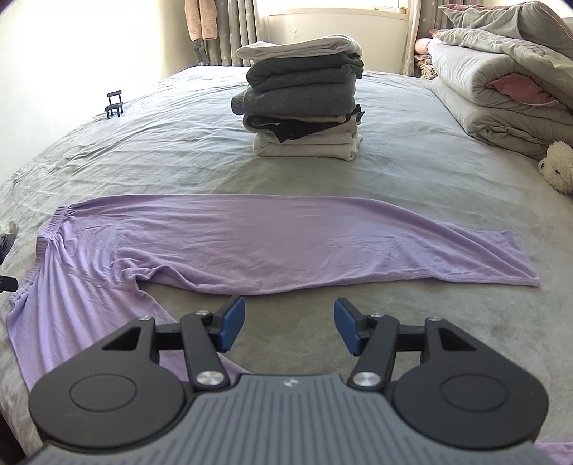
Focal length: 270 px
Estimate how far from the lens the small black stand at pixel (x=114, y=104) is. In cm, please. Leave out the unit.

85.0

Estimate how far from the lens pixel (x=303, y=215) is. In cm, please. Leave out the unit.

31.7

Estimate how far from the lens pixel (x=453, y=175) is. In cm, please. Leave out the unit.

37.9

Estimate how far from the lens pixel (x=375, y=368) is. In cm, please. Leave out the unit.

6.1

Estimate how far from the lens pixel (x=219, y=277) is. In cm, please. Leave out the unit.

24.6

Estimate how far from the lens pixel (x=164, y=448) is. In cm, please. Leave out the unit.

3.4

